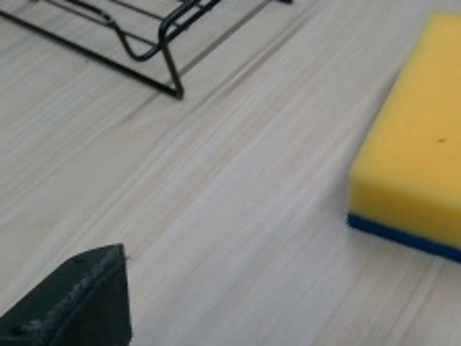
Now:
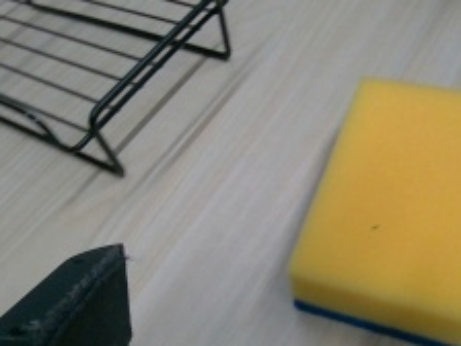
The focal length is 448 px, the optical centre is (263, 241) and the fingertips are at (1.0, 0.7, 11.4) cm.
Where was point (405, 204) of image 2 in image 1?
out of view
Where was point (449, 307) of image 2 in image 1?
out of view
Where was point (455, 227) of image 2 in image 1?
out of view
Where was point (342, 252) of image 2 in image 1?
[406, 160]
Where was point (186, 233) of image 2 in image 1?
[241, 153]
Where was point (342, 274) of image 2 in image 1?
[405, 180]
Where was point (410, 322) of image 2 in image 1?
out of view
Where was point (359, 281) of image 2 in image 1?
[422, 187]
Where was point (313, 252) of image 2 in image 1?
[377, 158]
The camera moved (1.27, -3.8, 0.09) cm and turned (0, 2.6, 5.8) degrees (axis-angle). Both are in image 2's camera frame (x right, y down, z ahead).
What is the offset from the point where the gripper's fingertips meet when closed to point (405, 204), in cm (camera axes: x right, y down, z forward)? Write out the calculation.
Match in image 1: out of view, so can't triangulate
Estimated depth ≈ 17.0 cm
Right of the camera = (x - centre x) × depth / focal length = (405 - 263) × 17.0 / 448 = 5.4 cm
Down from the camera = (y - centre y) × depth / focal length = (204 - 241) × 17.0 / 448 = -1.4 cm
Offset = (right, down, depth) - fingertips = (5.4, -1.4, 17.0) - (1.0, 0.7, 11.4) = (4.4, -2.1, 5.6) cm
Would closing now pinch that exact spot? no
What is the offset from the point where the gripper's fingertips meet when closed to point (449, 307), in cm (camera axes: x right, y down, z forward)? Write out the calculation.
Match in image 1: out of view, so can't triangulate
Estimated depth ≈ 14.9 cm
Right of the camera = (x - centre x) × depth / focal length = (449 - 263) × 14.9 / 448 = 6.2 cm
Down from the camera = (y - centre y) × depth / focal length = (307 - 241) × 14.9 / 448 = 2.2 cm
Offset = (right, down, depth) - fingertips = (6.2, 2.2, 14.9) - (1.0, 0.7, 11.4) = (5.2, 1.5, 3.5) cm
Would closing now pinch that exact spot? no
